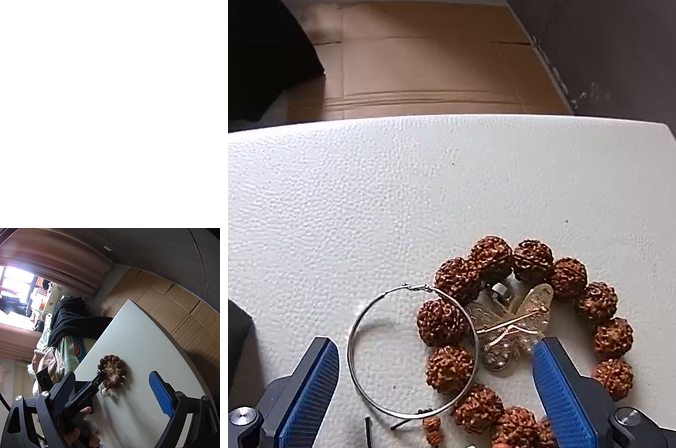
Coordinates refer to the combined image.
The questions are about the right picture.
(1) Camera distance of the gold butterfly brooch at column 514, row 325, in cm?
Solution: 14.0 centimetres.
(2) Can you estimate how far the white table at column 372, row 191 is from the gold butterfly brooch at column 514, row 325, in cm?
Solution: 8.5 centimetres.
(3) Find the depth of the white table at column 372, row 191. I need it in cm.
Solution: 16.1 centimetres.
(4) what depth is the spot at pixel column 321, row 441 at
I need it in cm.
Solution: 11.1 centimetres.
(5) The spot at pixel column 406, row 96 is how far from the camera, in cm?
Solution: 79.3 centimetres.
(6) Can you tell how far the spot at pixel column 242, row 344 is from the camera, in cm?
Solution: 11.9 centimetres.
